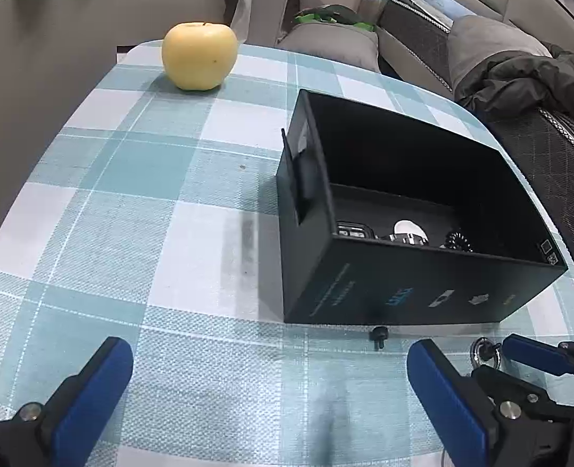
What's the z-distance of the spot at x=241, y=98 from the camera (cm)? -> 30.1 centimeters
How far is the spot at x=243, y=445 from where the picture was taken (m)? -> 0.118 meters
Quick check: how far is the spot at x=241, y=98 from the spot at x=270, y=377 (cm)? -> 26.1 centimeters
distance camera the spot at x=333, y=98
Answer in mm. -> 185 millimeters
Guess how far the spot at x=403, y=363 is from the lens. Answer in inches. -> 6.4 inches
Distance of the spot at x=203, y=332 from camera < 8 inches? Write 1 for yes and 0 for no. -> 1
